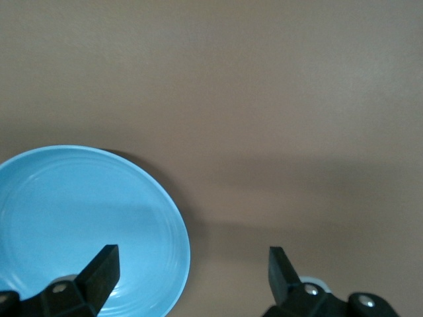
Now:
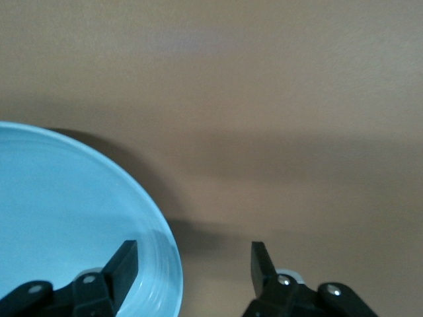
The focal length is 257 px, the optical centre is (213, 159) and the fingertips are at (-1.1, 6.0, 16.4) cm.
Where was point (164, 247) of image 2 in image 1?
[177, 233]
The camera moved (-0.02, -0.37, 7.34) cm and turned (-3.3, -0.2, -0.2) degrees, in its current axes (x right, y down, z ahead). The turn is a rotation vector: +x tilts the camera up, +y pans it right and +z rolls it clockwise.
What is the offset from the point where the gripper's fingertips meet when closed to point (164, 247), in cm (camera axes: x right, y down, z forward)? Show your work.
Match in image 1: (177, 233)
Lens distortion: small
Without the rotation = (177, 233) rotated by (3.3, 0.2, 0.2) degrees = (178, 217)
Parallax in y = 217 - 247 = -30 px
Pixels from centre = 217 - 159 = 58 px
Depth = (focal length × move down - pixels from centre × move ahead) / parallax = (257 × (-0.37) - 58 × 7.34) / (-30) = (-95.09 - 425.72) / (-30) = -520.81 / (-30) = 17.4 cm
Right of the camera = (x - centre x) × depth / focal length = (164 - 213) × 17.4 / 257 = -3.3 cm
Down from the camera = (y - centre y) × depth / focal length = (247 - 159) × 17.4 / 257 = 6.0 cm
From the fingertips = (right, down, depth) - fingertips = (-3.3, 6.0, 17.4) - (-1.1, 6.0, 16.4) = (-2.2, 0.0, 1.0) cm
Between the fingers? maybe
